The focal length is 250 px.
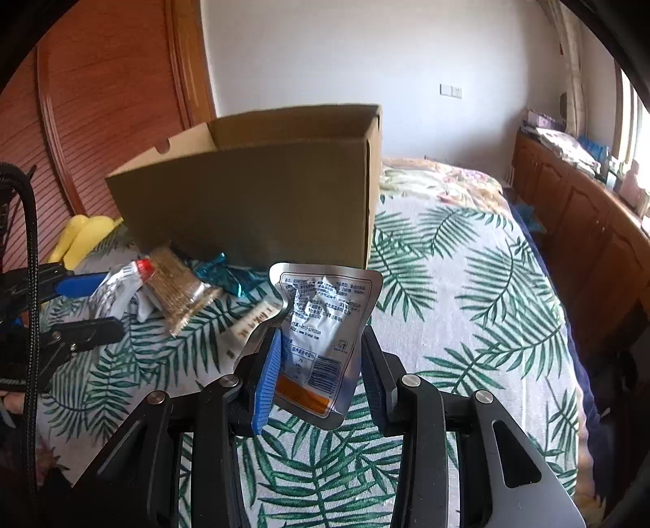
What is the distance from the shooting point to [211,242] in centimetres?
23.0

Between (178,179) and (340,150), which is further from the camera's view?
(178,179)

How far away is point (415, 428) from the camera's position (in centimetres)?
5.3

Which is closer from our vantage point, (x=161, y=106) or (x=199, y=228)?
(x=199, y=228)

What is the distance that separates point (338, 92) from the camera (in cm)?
152.9

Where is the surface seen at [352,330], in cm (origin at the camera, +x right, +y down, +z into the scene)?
(1.5, 2.8, 11.0)

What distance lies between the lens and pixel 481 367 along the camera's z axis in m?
0.14

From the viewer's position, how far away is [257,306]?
0.19m

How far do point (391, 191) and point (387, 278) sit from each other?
789 millimetres

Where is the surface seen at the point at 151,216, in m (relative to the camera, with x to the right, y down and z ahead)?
(-0.182, -0.057, 0.226)

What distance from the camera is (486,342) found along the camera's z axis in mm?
157

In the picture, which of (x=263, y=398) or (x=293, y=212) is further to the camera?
(x=293, y=212)

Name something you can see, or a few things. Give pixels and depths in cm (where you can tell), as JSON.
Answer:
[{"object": "palm-leaf bedspread", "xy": [467, 293], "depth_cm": 19.4}, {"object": "wrapped bar", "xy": [254, 321]}, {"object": "silver pouch", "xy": [323, 325], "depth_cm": 11.5}]

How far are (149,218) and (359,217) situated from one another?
0.23m

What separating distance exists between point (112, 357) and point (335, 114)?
0.41 metres

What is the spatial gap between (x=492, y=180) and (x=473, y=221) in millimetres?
1000

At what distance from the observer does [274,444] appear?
0.12m

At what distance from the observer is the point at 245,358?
0.287ft
